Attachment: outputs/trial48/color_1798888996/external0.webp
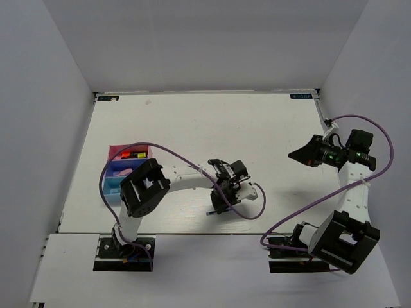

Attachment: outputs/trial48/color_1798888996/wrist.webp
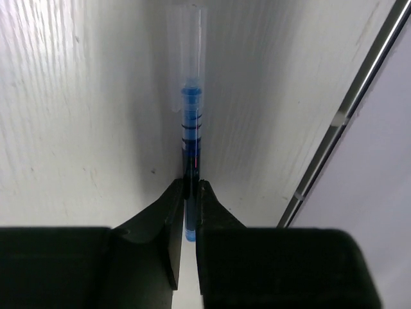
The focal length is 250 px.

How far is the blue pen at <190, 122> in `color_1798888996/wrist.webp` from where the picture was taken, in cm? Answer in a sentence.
Along the camera's viewing axis, the blue pen at <190, 122> in `color_1798888996/wrist.webp` is 12 cm out.
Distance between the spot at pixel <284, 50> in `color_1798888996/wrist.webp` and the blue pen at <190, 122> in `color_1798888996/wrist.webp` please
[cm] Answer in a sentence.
In the real scene, the spot at pixel <284, 50> in `color_1798888996/wrist.webp` and the blue pen at <190, 122> in `color_1798888996/wrist.webp` are separated by 5 cm, point to point.
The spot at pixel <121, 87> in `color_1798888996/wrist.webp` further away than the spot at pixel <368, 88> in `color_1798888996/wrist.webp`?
no
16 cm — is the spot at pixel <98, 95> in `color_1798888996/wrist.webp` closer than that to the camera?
yes
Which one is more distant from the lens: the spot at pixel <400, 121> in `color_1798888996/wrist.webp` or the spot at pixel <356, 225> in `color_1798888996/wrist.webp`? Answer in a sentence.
Of the spot at pixel <400, 121> in `color_1798888996/wrist.webp` and the spot at pixel <356, 225> in `color_1798888996/wrist.webp`, the camera is farther from the spot at pixel <356, 225> in `color_1798888996/wrist.webp`.
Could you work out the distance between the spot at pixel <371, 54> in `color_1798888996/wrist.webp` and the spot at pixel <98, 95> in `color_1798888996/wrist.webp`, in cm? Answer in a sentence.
As the crow flies, the spot at pixel <371, 54> in `color_1798888996/wrist.webp` to the spot at pixel <98, 95> in `color_1798888996/wrist.webp` is 13 cm.
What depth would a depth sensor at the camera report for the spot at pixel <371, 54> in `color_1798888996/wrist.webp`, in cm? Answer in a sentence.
The range from the camera to the spot at pixel <371, 54> in `color_1798888996/wrist.webp` is 12 cm.
